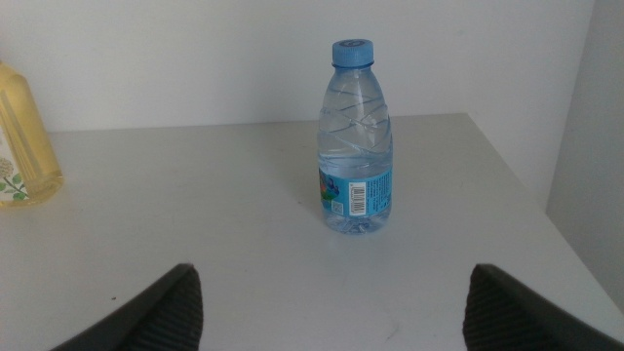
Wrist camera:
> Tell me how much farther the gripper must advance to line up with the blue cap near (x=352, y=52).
23.3 centimeters
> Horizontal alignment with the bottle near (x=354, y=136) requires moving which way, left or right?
right
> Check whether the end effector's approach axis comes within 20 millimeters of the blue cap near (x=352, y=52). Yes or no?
no
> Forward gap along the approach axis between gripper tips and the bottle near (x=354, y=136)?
24.3 centimeters
